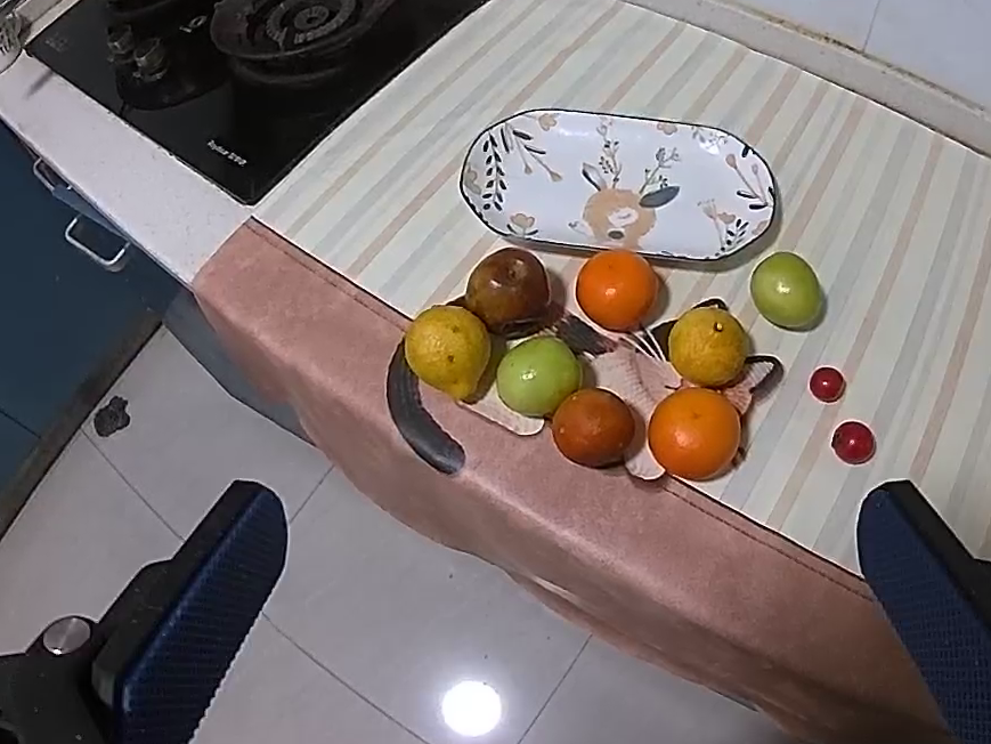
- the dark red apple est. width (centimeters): 6.4
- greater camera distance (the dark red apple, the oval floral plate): oval floral plate
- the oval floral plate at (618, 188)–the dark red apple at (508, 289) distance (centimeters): 16.7
